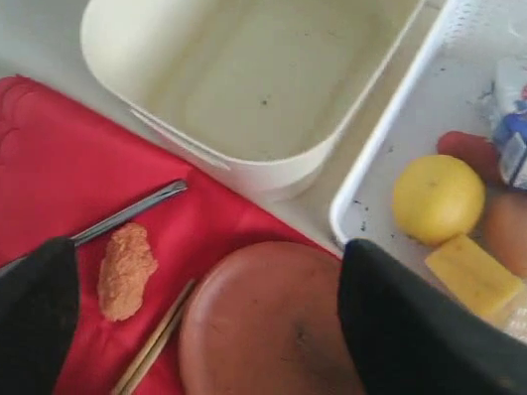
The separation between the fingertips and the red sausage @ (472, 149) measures 11.9 inches.
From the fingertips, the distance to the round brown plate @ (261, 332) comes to 10.2 inches.
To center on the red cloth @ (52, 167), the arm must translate left.
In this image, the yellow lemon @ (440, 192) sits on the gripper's right.
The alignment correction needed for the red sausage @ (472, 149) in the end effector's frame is 7.5 inches to the right and 2.3 inches down.
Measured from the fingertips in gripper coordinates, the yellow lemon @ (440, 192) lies 6.0 inches to the right, 2.8 inches down and 7.3 inches forward.
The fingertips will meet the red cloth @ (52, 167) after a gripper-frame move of 5.2 inches to the left, 3.9 inches down and 11.4 inches forward.
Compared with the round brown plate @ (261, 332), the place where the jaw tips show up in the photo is higher.
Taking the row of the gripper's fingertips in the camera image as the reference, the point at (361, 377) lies below it.
